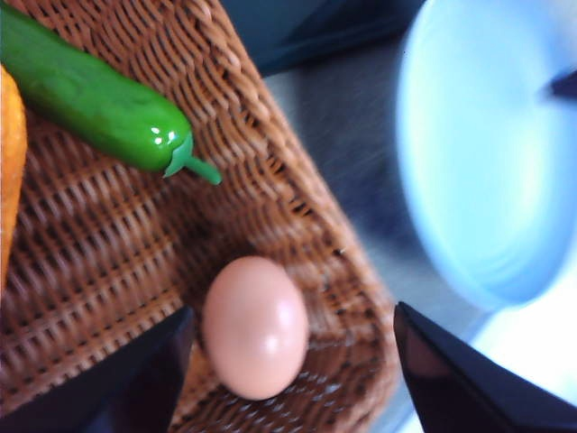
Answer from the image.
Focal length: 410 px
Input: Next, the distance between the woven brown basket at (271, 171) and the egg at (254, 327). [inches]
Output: 2.5
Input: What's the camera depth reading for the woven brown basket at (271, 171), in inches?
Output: 6.9
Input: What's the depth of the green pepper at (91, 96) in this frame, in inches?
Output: 6.1
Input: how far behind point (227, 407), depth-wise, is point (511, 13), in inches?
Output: 4.5
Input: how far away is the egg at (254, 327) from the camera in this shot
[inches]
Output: 6.4
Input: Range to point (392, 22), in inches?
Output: 11.7
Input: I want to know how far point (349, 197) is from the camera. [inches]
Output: 10.5
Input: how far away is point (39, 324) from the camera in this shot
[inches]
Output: 6.3
